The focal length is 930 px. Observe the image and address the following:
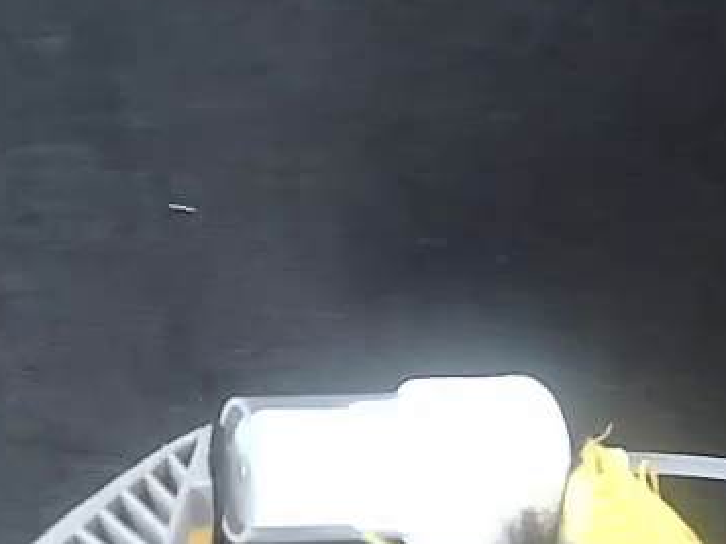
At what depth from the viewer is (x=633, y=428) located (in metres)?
0.152

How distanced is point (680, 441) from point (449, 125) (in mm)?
63

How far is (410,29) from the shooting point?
5.83 inches

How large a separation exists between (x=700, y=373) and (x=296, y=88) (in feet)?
0.260

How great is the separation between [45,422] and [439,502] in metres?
0.082

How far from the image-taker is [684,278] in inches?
5.80

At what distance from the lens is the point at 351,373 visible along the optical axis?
0.513ft

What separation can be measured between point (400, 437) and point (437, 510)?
0.011m

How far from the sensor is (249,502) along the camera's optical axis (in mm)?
121

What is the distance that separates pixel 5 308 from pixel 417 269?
73 millimetres

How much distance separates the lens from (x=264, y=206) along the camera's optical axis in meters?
0.155

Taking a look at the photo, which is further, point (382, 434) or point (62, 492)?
point (62, 492)

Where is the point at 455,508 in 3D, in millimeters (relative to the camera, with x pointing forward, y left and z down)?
(120, -12, 31)

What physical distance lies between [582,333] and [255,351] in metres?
0.054

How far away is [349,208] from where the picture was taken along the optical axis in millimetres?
153

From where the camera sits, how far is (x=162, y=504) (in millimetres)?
111

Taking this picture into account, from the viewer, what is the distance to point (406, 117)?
0.150 m

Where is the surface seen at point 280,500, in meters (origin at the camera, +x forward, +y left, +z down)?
(0.121, 0.011, 0.030)

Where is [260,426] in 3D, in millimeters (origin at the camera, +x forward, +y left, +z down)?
(121, 14, 20)
